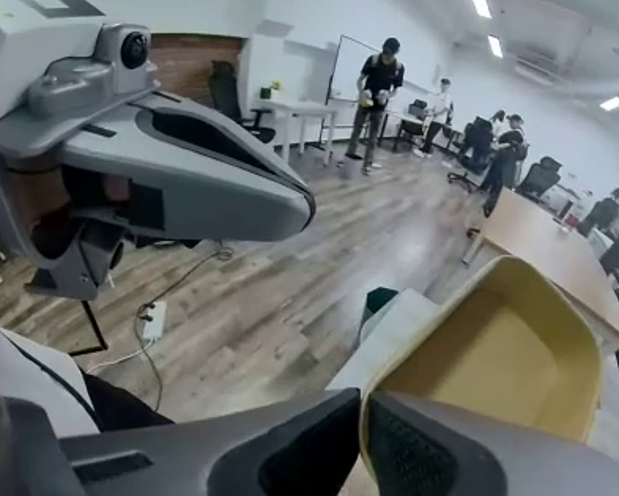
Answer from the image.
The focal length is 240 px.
Tell me the distance from the viewpoint to pixel 419,320. [metres] Just the number.

0.43

Any idea how far pixel 481,156 is from pixel 347,118? [metres] Just the number.

2.32

quick check: pixel 498,95 or pixel 489,185 closer to cam?

pixel 489,185

Looking at this photo, what's the depth of pixel 163,318? [metres] Just the number.

1.22

Find the distance between pixel 347,118 and the camera. [metres] Just the number.

3.74

